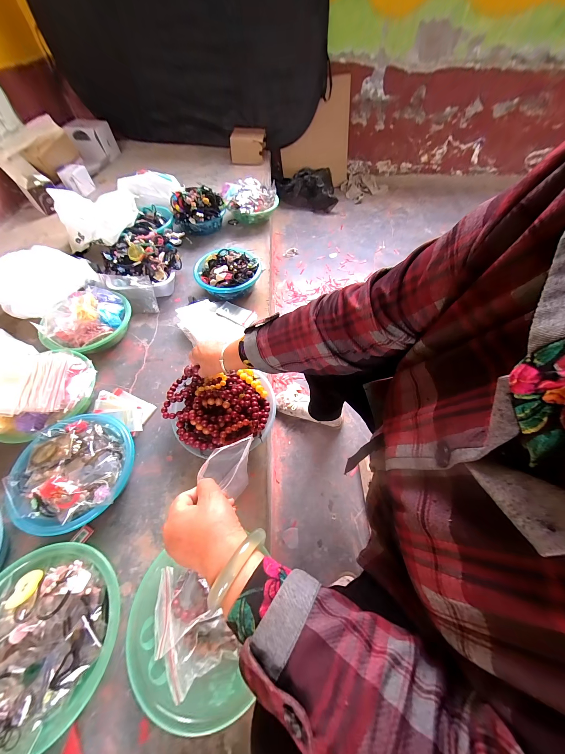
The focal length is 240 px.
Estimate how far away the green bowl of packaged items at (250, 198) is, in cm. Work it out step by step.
Endpoints: (223, 200), (279, 200)
Real span ≈ 24.8 cm
Span in the image = 279 − 223 = 56 px
Depth = focal length × real span ÷ span in the image = 240 × 24.8 ÷ 56 = 106.3 cm
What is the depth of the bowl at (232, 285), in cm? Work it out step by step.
Endpoints: (193, 272), (261, 272)
Real span ≈ 23.8 cm
Span in the image = 261 − 193 = 68 px
Depth = focal length × real span ÷ span in the image = 240 × 23.8 ÷ 68 = 84.0 cm
